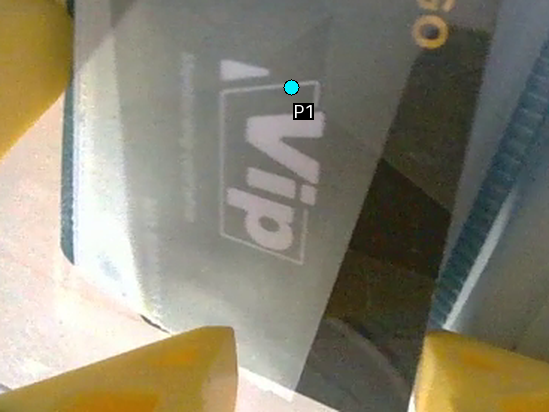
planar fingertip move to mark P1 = Left: 1 cm / up: 4 cm
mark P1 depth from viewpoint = 8 cm
